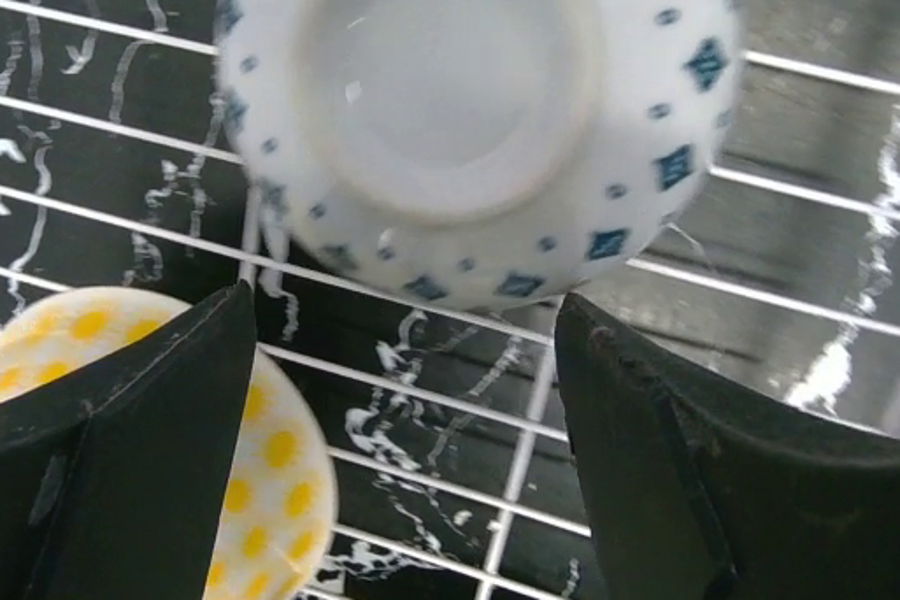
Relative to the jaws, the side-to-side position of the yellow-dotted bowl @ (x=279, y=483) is 3 centimetres to the left.
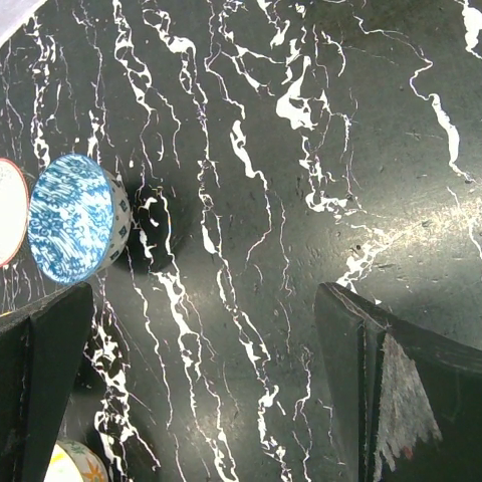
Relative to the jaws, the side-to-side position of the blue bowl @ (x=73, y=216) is 14 centimetres to the left.
